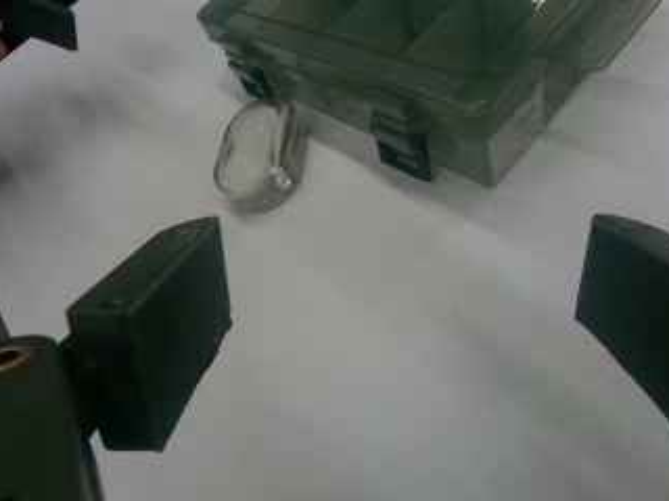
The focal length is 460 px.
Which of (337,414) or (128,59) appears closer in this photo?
(337,414)

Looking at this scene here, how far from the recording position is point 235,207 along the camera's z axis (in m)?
0.238

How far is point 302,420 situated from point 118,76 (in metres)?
0.330

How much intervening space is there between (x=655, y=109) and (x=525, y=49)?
0.068m

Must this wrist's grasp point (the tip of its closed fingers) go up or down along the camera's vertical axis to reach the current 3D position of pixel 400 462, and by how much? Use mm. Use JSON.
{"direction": "down", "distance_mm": 61}

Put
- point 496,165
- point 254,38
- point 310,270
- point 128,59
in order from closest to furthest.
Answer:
point 496,165, point 310,270, point 254,38, point 128,59

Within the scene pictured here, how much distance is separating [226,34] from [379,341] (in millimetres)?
187

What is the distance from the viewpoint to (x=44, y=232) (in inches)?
11.71

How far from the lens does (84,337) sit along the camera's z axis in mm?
69

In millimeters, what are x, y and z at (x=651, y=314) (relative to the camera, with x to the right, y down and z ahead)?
(57, 11, 76)

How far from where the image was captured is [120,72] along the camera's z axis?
37.7cm

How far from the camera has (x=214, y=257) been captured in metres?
0.094

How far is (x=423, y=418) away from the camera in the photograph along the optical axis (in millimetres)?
148

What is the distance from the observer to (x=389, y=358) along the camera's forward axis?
163 millimetres

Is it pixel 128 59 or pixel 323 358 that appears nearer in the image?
pixel 323 358

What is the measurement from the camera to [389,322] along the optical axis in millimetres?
170

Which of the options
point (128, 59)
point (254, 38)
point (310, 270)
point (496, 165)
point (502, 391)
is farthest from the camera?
point (128, 59)

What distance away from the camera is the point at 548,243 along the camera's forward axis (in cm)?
16.0

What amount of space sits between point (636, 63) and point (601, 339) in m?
0.158

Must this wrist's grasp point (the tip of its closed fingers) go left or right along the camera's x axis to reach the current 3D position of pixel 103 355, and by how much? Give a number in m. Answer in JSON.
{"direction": "left", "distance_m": 0.052}

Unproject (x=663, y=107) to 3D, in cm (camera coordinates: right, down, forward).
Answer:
(13.2, -5.8, 17.1)

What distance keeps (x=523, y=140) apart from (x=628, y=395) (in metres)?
0.102

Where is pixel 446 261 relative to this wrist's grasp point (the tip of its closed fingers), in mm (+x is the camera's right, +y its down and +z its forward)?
(25, -2, 62)

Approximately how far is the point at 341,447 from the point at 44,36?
1.030ft

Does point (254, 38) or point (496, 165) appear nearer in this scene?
point (496, 165)

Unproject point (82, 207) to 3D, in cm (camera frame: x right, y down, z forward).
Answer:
(-15.5, -2.7, 29.5)

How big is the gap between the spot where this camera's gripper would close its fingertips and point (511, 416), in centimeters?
6.4
